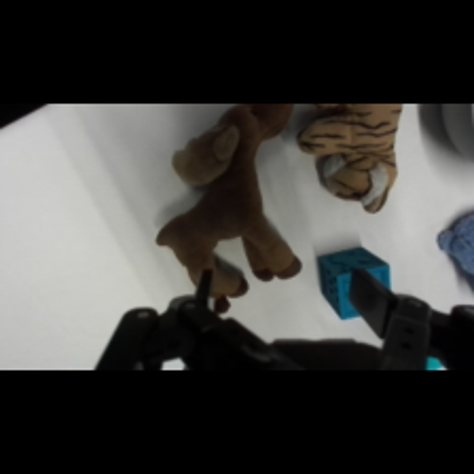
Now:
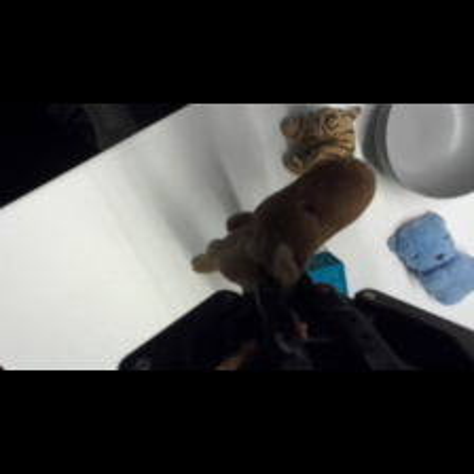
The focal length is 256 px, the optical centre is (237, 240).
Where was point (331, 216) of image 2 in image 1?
moved
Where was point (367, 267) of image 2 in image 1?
[409, 269]
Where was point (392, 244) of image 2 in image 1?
[445, 241]
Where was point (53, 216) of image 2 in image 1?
out of view
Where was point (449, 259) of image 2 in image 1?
out of view
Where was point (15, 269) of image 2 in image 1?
out of view
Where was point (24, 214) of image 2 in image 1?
out of view
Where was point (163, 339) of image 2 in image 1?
on the gripper
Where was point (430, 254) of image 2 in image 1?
out of view
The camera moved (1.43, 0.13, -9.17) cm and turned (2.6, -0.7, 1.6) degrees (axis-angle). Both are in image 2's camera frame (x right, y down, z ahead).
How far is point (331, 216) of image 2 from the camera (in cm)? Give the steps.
In image 1: it moved, so can't triangulate
Depth by eye ≈ 13.7 cm
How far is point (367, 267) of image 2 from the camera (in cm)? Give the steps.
In image 1: (409, 269)
Lens distortion: small
Corrected for the turn = (409, 269) rotated by (-2.6, 0.7, -1.6) degrees = (416, 276)
Parallax in x = 416 − 367 = 49 px
Pixels from centre = 416 − 237 = 179 px
Depth = (focal length × move right − pixels from centre × move ahead) ÷ parallax = (256 × 1.43 − 179 × (-9.17)) ÷ 49 = (366.08 − (-1641.43)) ÷ 49 = 2007.51 ÷ 49 = 41.0 cm
